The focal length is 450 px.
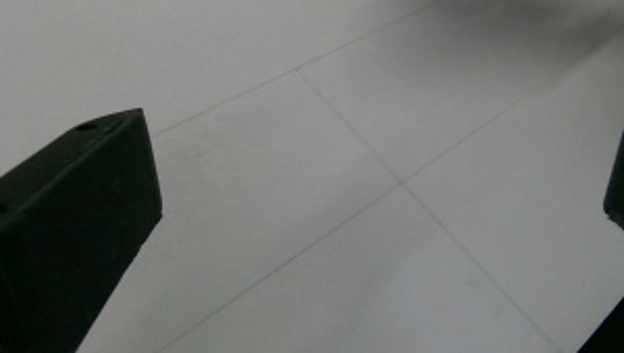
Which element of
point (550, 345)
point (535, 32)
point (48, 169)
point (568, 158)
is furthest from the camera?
point (535, 32)

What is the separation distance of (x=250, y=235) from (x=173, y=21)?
148mm

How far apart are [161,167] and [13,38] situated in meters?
0.12

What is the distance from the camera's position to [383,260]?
20.5cm

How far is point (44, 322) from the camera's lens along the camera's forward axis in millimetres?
64

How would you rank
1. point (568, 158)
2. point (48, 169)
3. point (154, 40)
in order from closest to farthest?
point (48, 169), point (568, 158), point (154, 40)

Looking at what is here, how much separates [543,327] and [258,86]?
7.38 inches

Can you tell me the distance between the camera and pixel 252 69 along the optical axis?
0.856 ft

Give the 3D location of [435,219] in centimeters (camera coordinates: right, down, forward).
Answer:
(6.1, 2.1, 21.7)

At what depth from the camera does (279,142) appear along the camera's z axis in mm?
236

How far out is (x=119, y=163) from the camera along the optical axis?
0.08 meters

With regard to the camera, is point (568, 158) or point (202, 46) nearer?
point (568, 158)

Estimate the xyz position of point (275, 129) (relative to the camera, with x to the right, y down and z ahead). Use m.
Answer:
(-0.019, -0.025, 0.240)

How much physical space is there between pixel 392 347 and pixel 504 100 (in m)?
0.16

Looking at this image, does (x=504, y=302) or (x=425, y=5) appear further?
(x=425, y=5)

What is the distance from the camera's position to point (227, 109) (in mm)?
245

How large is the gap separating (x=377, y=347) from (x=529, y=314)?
71mm

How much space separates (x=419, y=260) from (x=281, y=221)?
0.07 m

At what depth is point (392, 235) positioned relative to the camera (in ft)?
0.70

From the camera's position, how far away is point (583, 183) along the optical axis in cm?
23.2

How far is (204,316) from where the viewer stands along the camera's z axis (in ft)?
0.62

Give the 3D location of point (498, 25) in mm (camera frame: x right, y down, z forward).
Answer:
(126, -102, 294)

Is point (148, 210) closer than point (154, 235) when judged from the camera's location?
Yes
